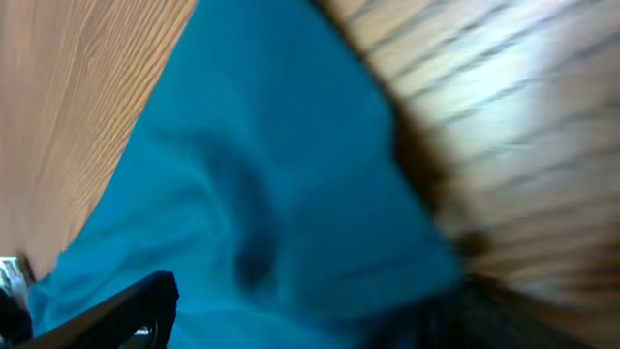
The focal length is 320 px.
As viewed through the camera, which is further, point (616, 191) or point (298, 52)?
point (298, 52)

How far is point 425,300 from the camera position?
94mm

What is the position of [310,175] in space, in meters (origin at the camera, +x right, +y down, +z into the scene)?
(0.001, 0.001, 0.113)

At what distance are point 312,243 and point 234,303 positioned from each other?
0.06m

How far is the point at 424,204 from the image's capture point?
9.5 cm

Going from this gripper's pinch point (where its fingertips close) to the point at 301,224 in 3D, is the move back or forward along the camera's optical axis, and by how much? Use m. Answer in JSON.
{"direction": "forward", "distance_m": 0.023}

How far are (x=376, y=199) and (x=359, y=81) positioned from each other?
0.04 meters

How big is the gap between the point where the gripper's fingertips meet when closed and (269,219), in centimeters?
4.0

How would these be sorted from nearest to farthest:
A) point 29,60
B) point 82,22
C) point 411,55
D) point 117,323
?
point 117,323
point 411,55
point 82,22
point 29,60

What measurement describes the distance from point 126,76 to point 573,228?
231 millimetres

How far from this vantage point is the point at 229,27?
120 millimetres

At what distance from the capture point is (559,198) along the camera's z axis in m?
0.07

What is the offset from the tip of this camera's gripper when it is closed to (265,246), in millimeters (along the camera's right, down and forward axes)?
(-17, -4, 36)

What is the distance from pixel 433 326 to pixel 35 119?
0.46 m

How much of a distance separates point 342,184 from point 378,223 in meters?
0.02

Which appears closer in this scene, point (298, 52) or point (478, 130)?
point (478, 130)

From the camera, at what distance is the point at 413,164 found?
0.10 metres

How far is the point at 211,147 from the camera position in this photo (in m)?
0.14

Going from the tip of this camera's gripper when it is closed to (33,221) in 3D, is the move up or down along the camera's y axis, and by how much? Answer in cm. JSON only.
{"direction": "down", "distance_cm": 4.6}

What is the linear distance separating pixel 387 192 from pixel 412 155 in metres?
0.01

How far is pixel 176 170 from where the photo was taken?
0.17m

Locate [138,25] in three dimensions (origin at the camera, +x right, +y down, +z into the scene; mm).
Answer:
(-96, -83, 176)

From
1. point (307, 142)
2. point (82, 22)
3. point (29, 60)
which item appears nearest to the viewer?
point (307, 142)

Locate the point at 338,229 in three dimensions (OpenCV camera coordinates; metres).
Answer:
(0.011, 0.019, 0.107)

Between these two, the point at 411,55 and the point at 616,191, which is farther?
the point at 411,55

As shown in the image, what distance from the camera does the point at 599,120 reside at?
0.07 m

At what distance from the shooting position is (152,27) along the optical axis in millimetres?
167
